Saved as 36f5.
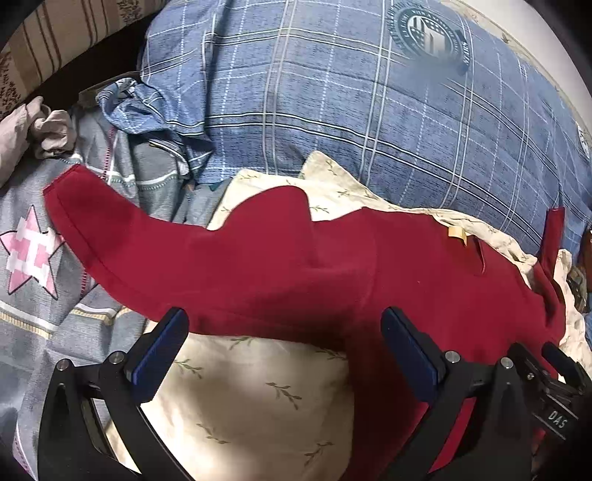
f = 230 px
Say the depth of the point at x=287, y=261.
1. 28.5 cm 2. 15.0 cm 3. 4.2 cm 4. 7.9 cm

2

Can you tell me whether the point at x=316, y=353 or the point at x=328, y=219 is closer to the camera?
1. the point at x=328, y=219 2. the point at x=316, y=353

2

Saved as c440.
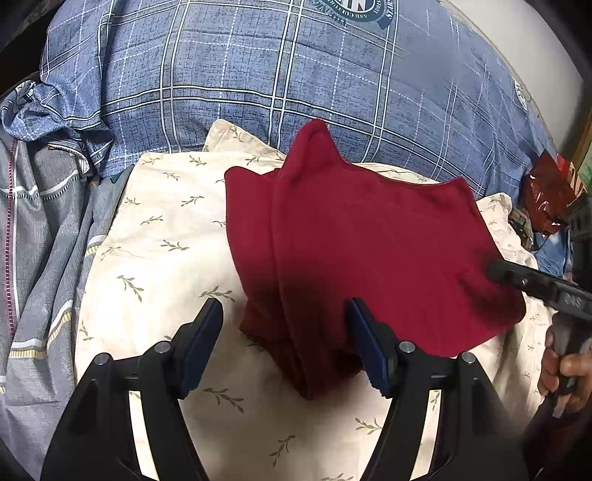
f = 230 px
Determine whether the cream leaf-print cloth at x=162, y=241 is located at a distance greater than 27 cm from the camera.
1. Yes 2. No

2

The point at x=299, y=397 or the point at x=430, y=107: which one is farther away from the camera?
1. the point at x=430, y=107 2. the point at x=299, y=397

1

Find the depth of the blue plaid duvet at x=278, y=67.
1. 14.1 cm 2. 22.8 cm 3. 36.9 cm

2

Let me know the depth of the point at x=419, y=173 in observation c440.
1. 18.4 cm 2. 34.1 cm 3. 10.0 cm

2

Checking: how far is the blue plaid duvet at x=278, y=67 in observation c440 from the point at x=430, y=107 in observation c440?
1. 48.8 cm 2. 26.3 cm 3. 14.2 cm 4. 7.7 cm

2

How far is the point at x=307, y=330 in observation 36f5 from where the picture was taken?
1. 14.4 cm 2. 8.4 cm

1

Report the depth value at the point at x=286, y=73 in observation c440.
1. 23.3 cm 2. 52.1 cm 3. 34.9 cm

1

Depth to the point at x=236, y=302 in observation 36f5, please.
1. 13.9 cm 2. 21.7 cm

1

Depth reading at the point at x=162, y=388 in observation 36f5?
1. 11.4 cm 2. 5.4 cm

1

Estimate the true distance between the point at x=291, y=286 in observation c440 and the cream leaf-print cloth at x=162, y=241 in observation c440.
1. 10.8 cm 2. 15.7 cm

1

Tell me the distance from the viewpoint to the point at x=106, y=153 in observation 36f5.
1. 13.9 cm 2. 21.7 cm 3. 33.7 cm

2

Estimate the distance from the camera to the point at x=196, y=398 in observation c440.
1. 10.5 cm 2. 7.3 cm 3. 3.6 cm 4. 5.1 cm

1

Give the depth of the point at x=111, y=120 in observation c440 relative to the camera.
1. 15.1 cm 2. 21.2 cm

2

